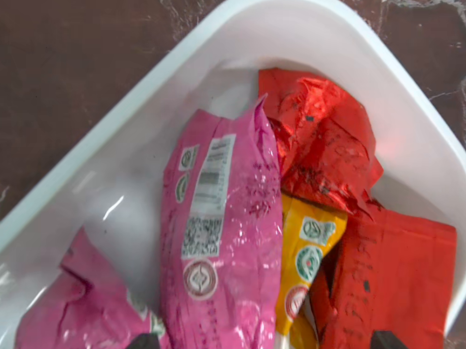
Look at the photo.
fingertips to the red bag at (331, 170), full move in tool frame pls 1.3 in to the right; 0.8 in up; 2.8 in forward
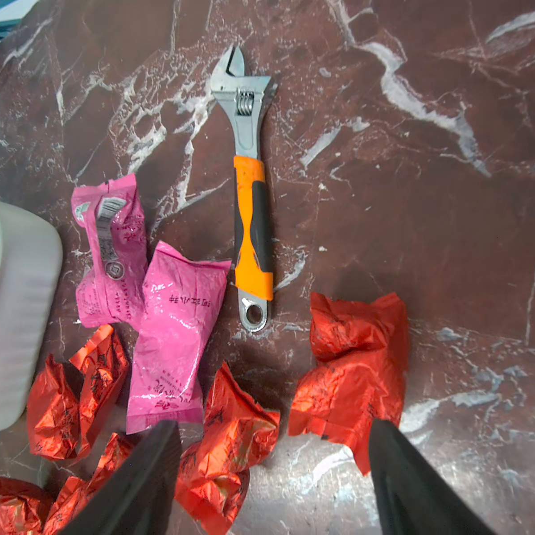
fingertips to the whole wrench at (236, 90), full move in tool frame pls 1.1 in to the left; 3.8 in up; 7.7 in forward
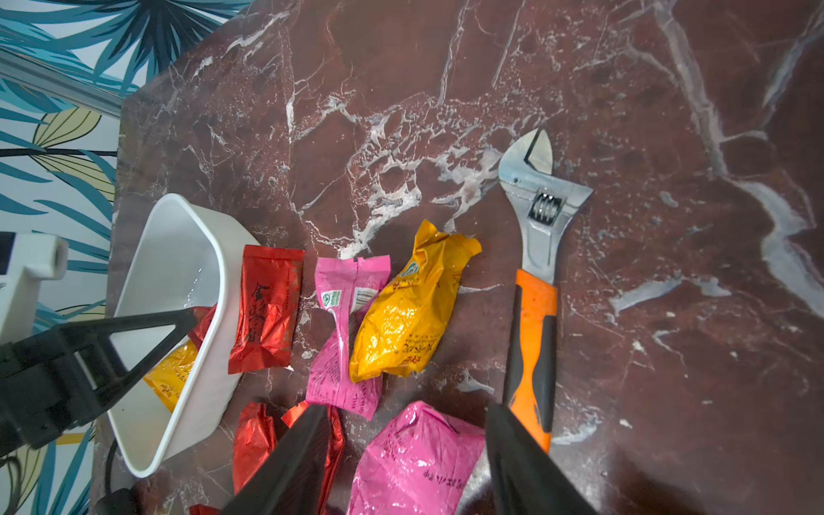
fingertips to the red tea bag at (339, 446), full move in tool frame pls 2.2 in to the left; 6.0 in down; 3.4 in forward
